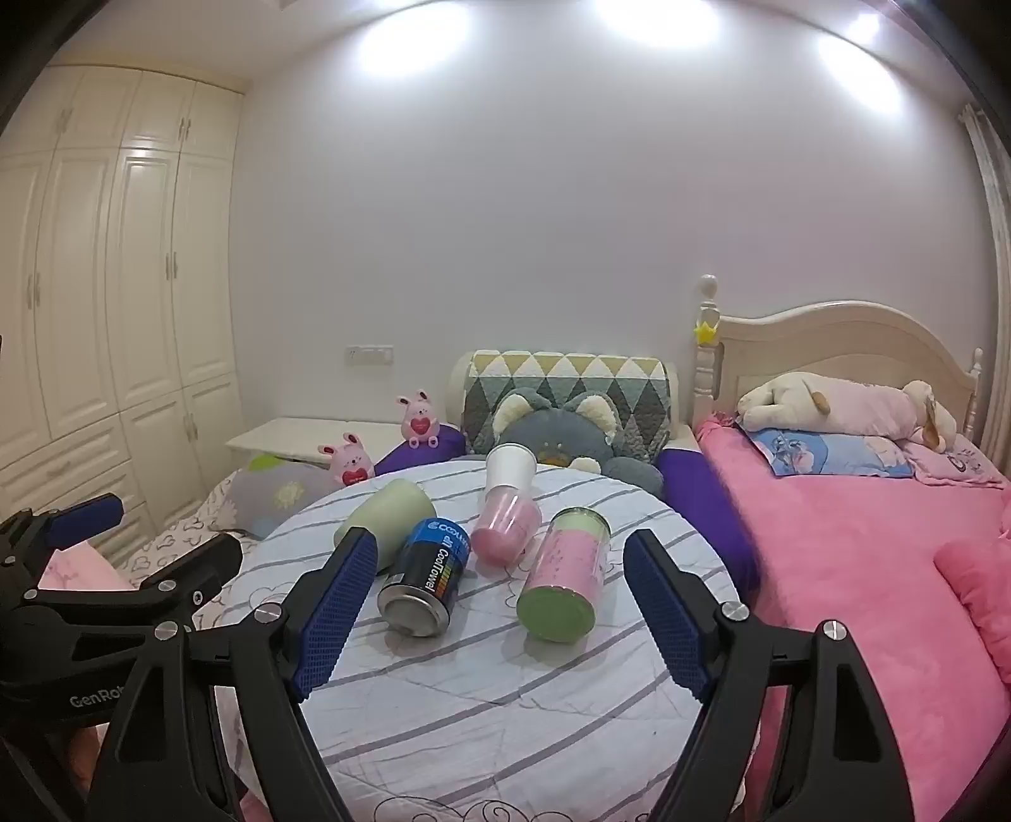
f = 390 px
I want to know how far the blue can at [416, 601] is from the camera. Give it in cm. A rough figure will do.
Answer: Depth: 29 cm.
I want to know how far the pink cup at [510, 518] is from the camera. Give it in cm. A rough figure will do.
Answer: Depth: 41 cm.
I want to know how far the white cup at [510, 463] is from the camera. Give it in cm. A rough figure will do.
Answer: Depth: 52 cm.
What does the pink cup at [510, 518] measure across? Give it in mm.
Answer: Looks like 59 mm.
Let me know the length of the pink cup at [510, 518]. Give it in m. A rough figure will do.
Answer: Best guess, 0.09 m.
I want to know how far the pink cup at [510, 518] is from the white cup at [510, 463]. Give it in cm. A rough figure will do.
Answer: I get 12 cm.
